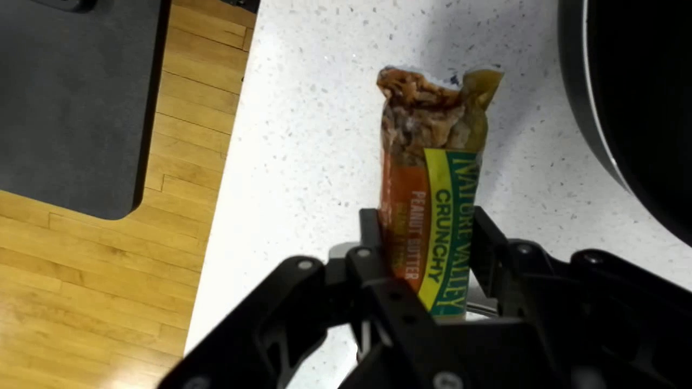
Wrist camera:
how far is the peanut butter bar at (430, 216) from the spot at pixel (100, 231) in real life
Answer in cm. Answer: 135.9
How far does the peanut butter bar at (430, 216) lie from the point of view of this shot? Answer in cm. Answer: 14.6
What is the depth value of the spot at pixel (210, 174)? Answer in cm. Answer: 116.1
